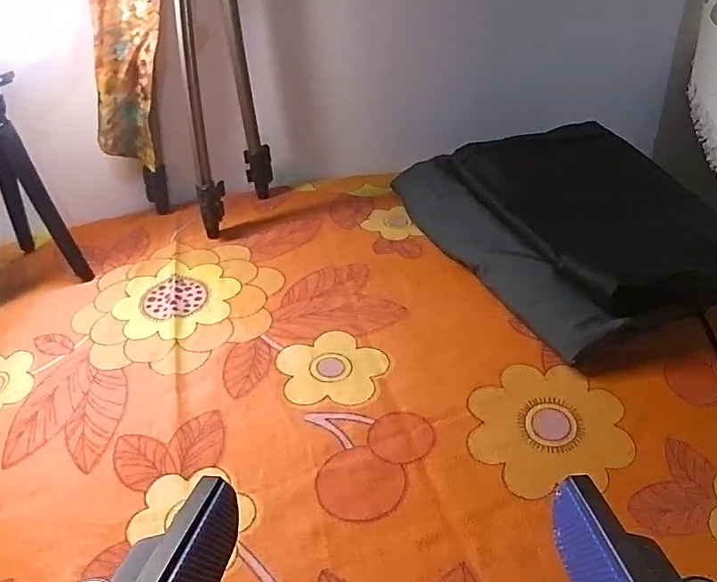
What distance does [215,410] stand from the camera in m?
0.316

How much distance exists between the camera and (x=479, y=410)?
312 mm

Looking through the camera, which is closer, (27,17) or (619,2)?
(27,17)

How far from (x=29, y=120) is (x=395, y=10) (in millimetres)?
381

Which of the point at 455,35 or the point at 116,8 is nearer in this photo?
the point at 116,8

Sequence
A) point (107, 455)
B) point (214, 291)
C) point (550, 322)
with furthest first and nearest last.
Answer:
1. point (214, 291)
2. point (550, 322)
3. point (107, 455)

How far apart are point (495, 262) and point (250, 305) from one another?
0.613 ft

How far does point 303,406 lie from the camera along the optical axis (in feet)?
1.042

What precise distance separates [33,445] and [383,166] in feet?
1.488

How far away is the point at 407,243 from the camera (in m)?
0.472

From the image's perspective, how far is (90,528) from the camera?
0.244 m

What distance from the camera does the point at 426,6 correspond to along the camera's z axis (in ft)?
1.667

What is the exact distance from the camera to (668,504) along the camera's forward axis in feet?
0.809

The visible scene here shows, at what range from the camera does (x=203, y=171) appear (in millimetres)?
455

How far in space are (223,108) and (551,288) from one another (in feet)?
1.163

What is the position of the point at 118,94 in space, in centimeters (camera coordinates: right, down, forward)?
(-21.8, -18.1, 44.0)

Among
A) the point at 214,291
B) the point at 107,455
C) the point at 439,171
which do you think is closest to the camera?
the point at 107,455

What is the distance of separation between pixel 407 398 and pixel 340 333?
0.246 ft

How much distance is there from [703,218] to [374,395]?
33.4 centimetres

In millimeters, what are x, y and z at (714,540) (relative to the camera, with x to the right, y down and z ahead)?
(190, 130, 223)

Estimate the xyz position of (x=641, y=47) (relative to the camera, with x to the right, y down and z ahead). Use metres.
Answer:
(0.356, -0.325, 0.588)

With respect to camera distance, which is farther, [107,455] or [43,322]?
[43,322]

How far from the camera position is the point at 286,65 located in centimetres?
51.1
